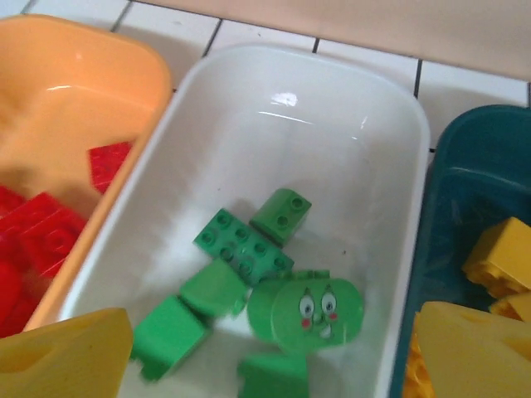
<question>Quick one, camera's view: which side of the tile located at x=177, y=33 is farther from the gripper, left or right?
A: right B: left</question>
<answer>B</answer>
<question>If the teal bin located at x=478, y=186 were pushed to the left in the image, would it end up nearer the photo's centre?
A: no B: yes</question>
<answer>B</answer>
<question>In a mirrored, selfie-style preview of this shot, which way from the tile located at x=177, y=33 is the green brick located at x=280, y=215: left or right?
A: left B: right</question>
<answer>A</answer>
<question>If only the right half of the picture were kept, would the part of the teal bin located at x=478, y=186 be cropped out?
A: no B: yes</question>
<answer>A</answer>
